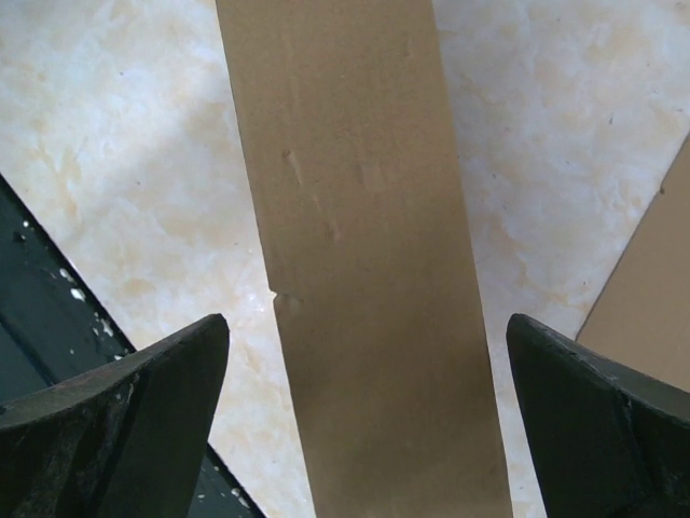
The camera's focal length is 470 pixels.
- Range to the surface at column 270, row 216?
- 14 centimetres
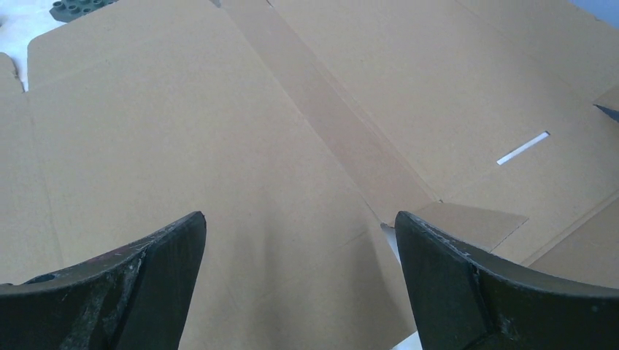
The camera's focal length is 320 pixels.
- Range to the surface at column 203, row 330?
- 18 centimetres
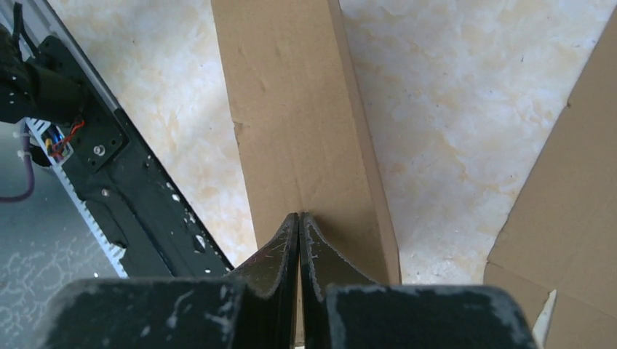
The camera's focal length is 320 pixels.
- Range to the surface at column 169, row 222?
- 38 centimetres
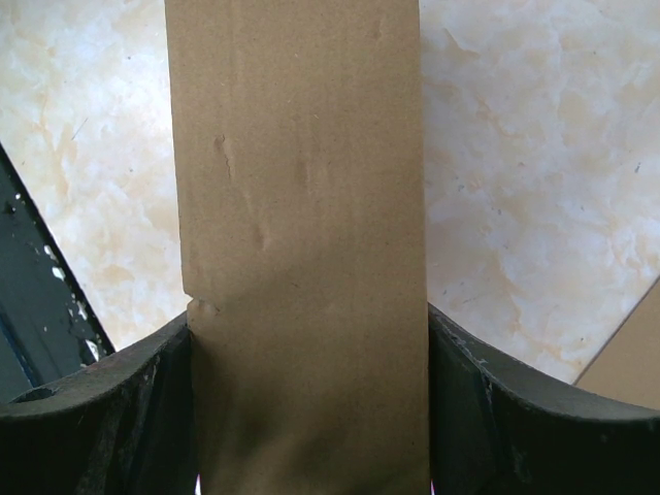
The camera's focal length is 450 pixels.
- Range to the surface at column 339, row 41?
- 11 centimetres
